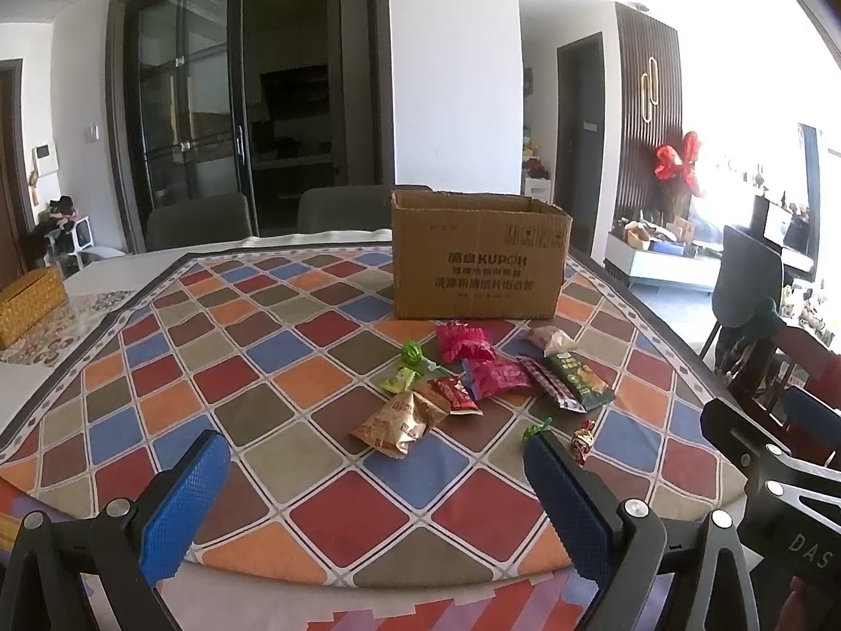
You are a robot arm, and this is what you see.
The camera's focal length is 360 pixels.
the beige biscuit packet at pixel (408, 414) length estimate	6 cm
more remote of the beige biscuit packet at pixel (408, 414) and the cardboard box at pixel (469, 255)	the cardboard box
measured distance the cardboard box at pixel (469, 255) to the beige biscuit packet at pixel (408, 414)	23 cm
